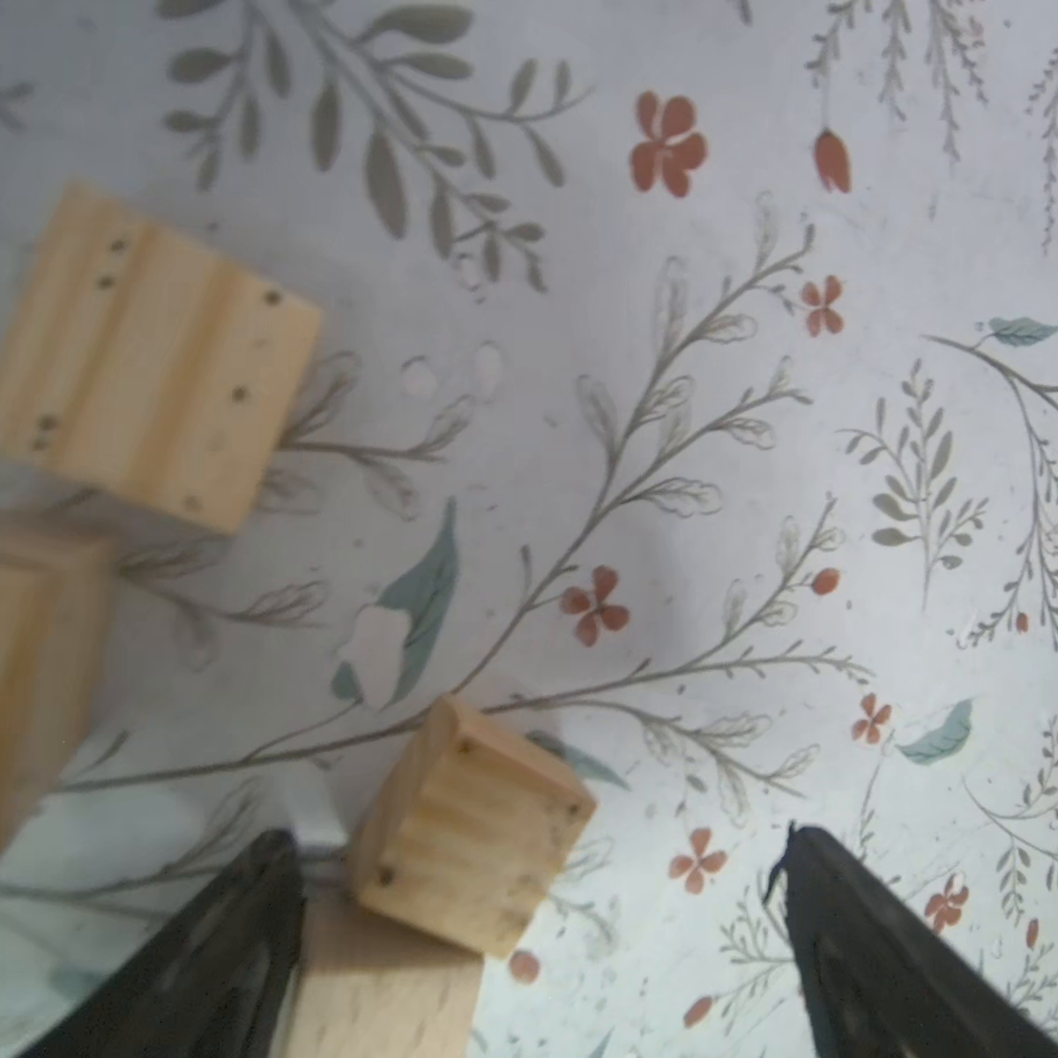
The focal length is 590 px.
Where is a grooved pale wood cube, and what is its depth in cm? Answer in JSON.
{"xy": [154, 354], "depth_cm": 7.0}
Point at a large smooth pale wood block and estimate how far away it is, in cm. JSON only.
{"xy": [390, 986], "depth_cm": 8.9}
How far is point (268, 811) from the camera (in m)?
0.096
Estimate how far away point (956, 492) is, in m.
0.147
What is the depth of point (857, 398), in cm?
13.1
